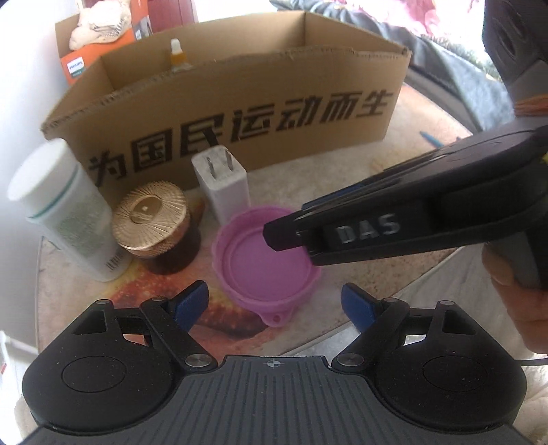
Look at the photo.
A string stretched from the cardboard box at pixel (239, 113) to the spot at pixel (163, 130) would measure 56mm.
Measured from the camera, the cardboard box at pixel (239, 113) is 172mm away.
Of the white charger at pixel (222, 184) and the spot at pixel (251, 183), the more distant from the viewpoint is the spot at pixel (251, 183).
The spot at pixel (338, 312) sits 159mm from the camera.
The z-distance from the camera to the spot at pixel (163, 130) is 158mm.
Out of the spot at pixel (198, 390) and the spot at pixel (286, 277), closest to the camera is the spot at pixel (198, 390).
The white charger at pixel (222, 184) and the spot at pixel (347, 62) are 130mm apart.
